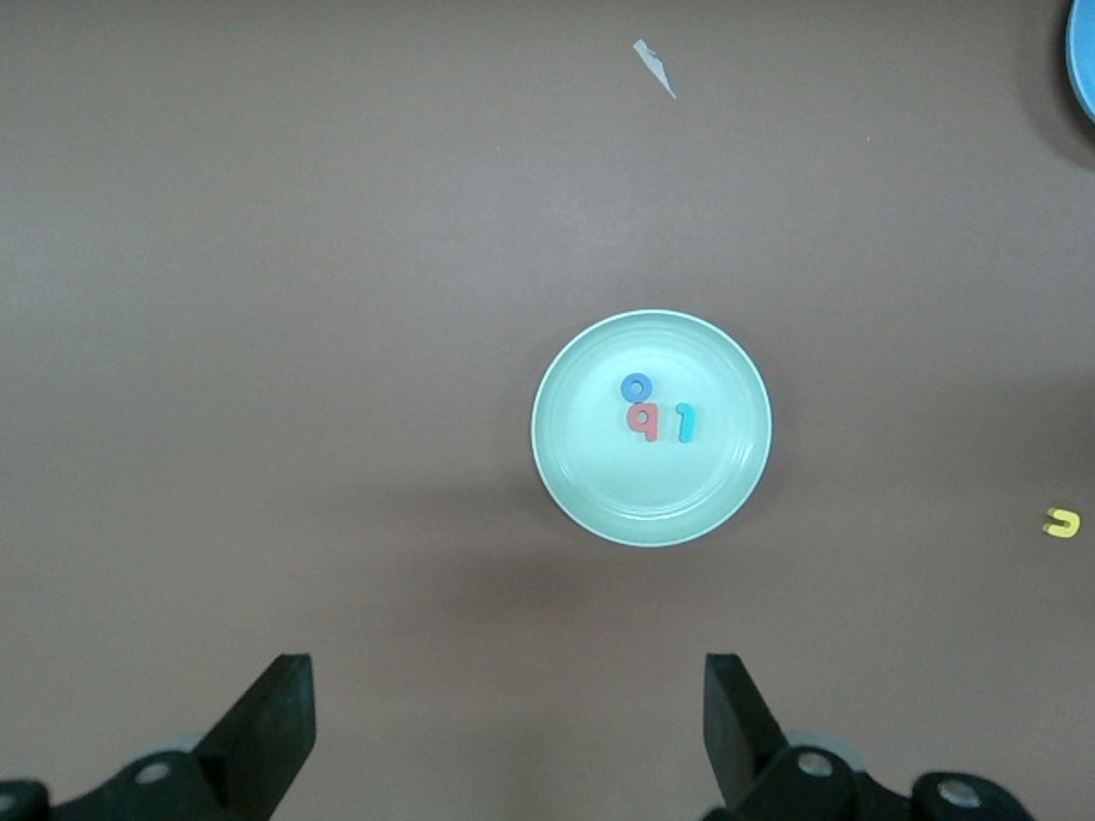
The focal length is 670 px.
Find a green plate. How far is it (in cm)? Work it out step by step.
Location: (652, 414)
Opposite edges: (532, 428), (770, 428)
Span in pixels = 770 - 532 = 238 px
True span ≈ 19.5 cm
Depth = focal length × true span / span in pixels = 670 × 19.5 / 238 = 54.9 cm
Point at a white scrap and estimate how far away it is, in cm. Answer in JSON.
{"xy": [644, 50], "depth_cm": 53.2}
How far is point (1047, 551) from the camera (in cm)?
57.2
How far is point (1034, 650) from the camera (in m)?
0.583
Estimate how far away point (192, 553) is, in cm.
59.4
